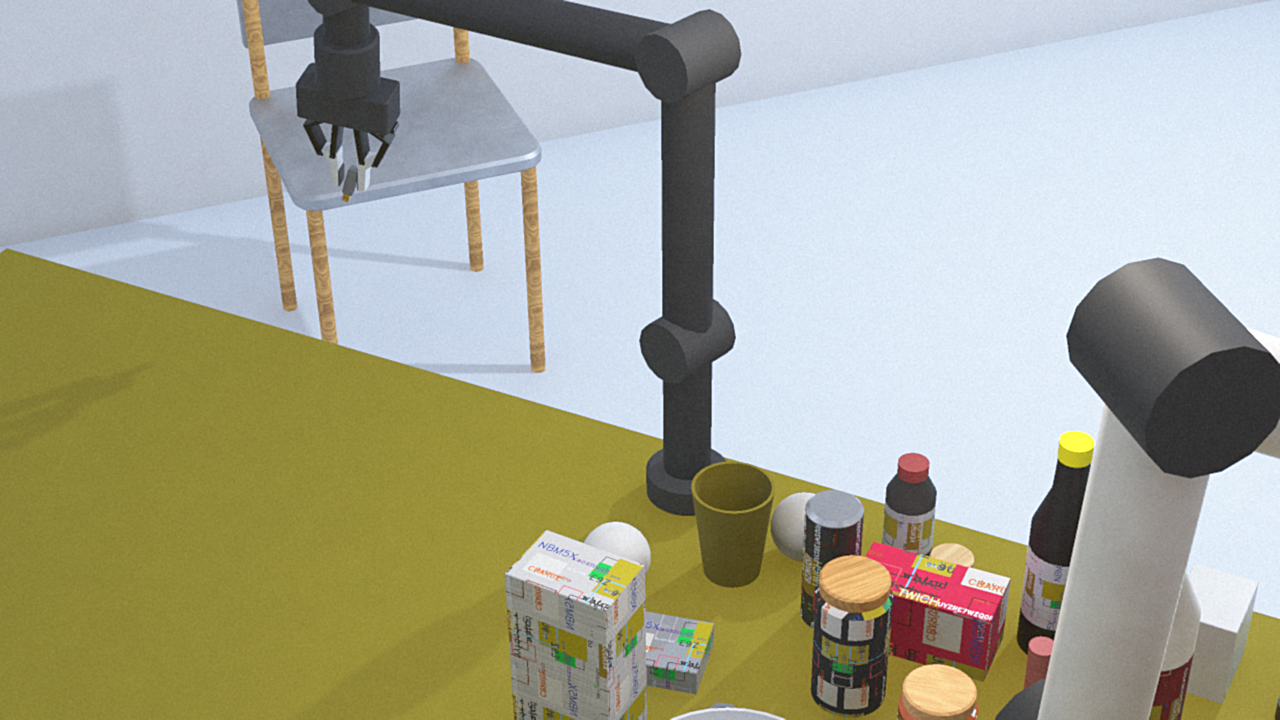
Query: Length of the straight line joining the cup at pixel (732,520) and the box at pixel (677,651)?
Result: 0.14 metres
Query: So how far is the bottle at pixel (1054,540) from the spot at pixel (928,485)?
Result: 0.17 metres
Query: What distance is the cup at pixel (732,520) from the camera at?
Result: 1.88 metres
